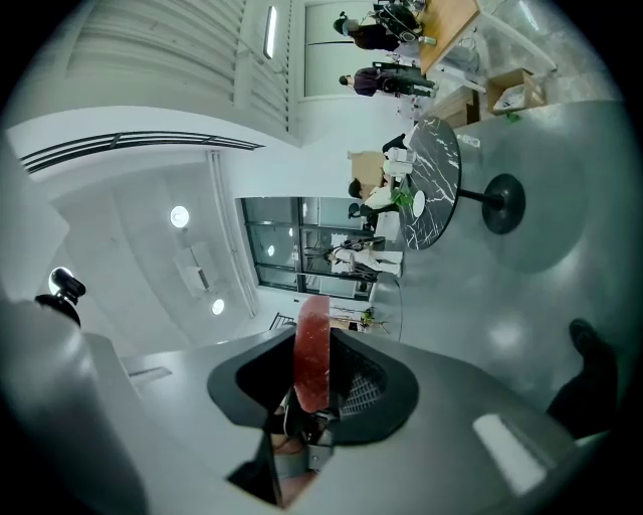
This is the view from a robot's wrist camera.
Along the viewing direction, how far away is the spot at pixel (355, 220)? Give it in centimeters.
417 cm.

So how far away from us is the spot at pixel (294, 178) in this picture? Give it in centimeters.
362 cm.

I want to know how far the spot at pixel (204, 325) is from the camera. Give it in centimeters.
443 cm.

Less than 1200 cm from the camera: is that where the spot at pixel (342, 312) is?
Yes.

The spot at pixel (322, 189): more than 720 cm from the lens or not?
No.

